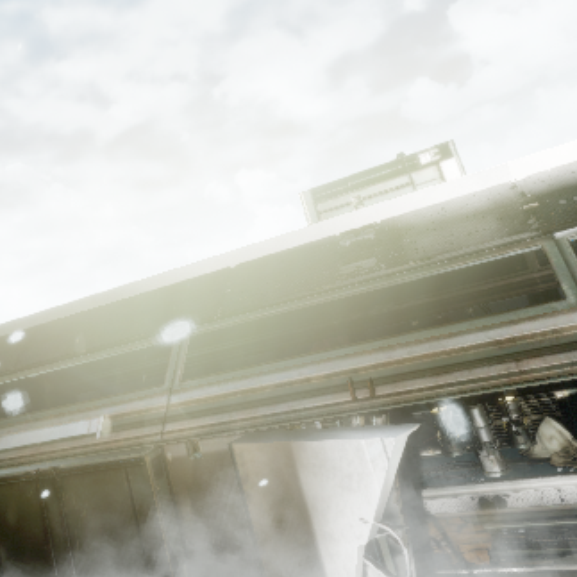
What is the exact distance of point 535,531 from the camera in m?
9.91

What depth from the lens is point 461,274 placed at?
10926mm

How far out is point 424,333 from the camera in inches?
199

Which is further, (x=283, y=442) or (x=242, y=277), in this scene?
(x=242, y=277)

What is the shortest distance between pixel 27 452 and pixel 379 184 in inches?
272

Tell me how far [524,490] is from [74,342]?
7.49 m

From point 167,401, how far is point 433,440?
27.9ft

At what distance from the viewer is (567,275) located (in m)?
4.89

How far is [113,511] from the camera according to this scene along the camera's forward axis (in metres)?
5.33

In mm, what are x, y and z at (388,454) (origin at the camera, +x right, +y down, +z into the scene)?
(560, 986, 3898)

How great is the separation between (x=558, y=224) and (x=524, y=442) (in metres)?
5.84

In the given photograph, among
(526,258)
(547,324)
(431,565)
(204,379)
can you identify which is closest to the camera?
(547,324)

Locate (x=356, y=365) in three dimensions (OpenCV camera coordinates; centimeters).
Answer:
(51, 61, 512)

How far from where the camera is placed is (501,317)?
4.88m

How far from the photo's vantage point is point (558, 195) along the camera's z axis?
634 cm

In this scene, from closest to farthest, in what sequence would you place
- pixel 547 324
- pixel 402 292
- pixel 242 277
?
pixel 547 324 < pixel 242 277 < pixel 402 292

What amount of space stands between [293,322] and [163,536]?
714 centimetres

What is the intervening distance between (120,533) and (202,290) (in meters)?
3.29

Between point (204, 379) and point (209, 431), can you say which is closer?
point (209, 431)

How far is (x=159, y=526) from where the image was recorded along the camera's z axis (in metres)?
5.18

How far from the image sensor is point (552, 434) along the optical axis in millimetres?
11486

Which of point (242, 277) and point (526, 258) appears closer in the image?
point (242, 277)

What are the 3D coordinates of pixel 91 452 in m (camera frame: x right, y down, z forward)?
(-1.95, 1.59, 5.63)
